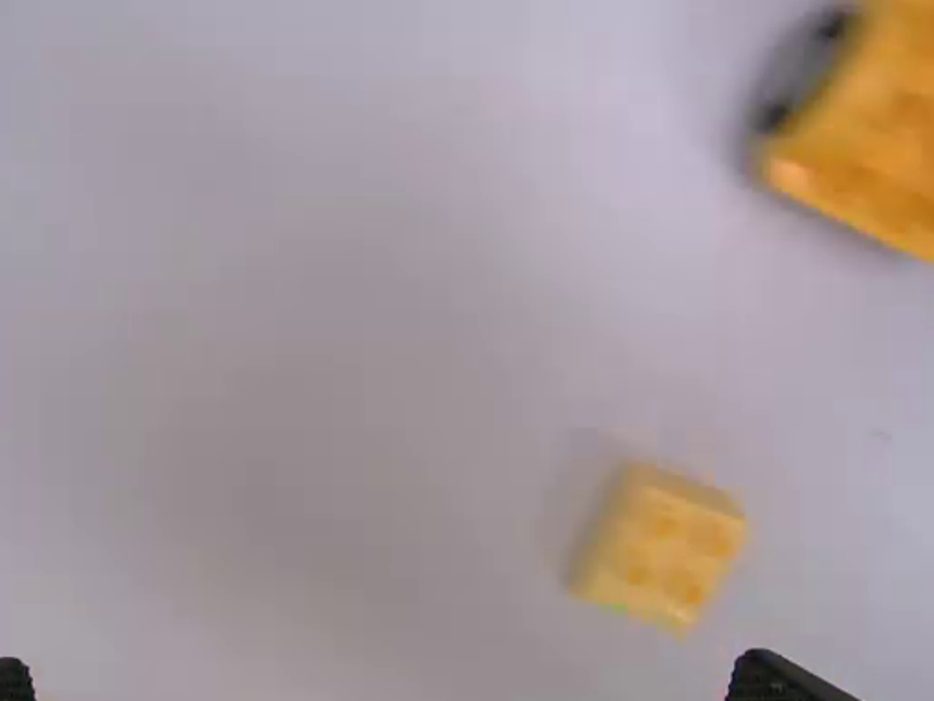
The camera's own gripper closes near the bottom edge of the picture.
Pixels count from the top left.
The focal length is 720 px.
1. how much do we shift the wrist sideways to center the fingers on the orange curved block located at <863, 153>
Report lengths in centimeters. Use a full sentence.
The side-to-side move that centers the gripper on the orange curved block located at <863, 153> is 10.9 centimetres to the right.
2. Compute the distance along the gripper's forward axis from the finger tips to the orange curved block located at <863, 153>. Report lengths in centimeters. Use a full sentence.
Ignoring sideways offset, the orange curved block located at <863, 153> is ahead of the fingertips along the gripper's axis by 10.2 centimetres.
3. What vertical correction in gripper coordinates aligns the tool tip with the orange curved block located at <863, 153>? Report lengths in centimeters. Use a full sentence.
In the gripper's own frame, the vertical correction needed to align with the orange curved block located at <863, 153> is 5.9 centimetres up.
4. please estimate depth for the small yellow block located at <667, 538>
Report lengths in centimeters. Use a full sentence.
Looking through the camera, the small yellow block located at <667, 538> is about 20.1 centimetres away.
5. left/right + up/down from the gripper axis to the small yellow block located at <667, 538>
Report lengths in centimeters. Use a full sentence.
The sideways and vertical offset from the gripper's axis to the small yellow block located at <667, 538> is 8.0 centimetres to the right and 4.2 centimetres down.
